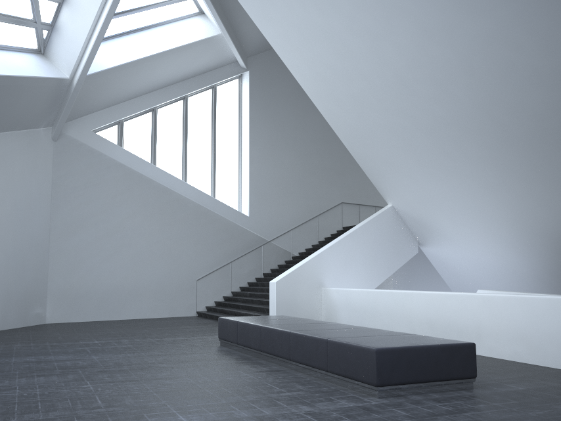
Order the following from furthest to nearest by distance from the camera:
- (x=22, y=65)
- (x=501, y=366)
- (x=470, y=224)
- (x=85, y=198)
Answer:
1. (x=85, y=198)
2. (x=470, y=224)
3. (x=22, y=65)
4. (x=501, y=366)

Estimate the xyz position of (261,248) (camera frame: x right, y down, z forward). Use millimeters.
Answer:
(-762, 1493, 22830)

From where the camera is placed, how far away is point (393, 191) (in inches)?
708

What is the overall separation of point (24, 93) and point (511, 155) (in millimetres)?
11804

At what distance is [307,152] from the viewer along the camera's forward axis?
81.7ft

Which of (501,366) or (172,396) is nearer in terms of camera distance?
(172,396)

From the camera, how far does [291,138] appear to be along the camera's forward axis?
24374 mm

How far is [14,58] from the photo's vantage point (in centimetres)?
1464

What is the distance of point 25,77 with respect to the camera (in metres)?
14.3

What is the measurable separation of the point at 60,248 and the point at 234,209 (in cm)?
679

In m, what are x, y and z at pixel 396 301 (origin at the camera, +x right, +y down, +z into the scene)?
(2.53, 1.98, 12.78)

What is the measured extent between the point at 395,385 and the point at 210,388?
2.28 metres

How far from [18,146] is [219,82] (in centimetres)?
879

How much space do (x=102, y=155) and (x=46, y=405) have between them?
13.6m

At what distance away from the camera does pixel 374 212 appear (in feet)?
89.7

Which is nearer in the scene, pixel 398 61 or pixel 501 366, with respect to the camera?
pixel 501 366

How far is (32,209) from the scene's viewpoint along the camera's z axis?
1670 centimetres

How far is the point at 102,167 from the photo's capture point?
18.9m

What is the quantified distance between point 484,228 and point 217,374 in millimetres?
9560

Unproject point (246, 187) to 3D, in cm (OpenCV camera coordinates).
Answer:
(-136, -90, 2286)

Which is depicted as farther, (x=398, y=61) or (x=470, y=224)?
(x=470, y=224)

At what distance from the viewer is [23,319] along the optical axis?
16172 mm

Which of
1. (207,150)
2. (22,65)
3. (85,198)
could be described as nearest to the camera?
(22,65)
